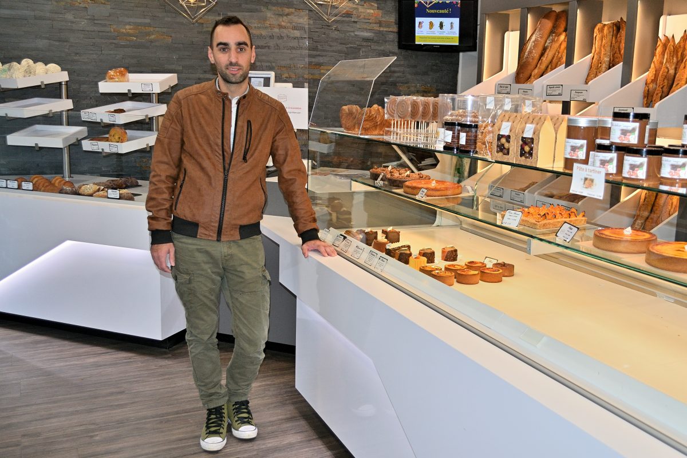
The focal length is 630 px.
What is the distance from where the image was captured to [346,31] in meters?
5.18

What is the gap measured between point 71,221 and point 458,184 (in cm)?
255

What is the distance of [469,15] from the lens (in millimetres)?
5082

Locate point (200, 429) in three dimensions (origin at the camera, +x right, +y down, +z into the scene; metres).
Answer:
(-0.64, 0.89, 2.80)

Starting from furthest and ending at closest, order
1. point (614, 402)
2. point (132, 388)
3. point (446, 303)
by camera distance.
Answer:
point (132, 388)
point (446, 303)
point (614, 402)

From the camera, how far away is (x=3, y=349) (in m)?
3.59

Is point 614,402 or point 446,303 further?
point 446,303

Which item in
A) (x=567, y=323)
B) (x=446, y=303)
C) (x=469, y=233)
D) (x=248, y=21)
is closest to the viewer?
(x=567, y=323)

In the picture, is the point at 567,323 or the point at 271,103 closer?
the point at 567,323

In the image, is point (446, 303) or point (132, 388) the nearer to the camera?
point (446, 303)

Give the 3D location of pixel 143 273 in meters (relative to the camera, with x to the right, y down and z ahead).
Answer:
(-1.14, 0.26, 3.58)

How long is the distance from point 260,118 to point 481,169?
924 millimetres

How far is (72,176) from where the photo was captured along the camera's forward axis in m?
3.83

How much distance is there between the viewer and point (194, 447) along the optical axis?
8.68ft

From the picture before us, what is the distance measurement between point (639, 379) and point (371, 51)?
171 inches

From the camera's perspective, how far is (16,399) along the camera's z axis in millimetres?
3012

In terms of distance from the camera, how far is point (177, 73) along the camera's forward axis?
4246 mm

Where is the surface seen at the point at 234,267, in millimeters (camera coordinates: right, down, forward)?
(-442, 157, 2539)

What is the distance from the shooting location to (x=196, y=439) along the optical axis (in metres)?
2.71

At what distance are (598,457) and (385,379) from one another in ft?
3.08

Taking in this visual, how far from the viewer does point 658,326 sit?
1616 millimetres

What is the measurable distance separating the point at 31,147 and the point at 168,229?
6.23ft

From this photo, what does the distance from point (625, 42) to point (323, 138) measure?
1743 millimetres
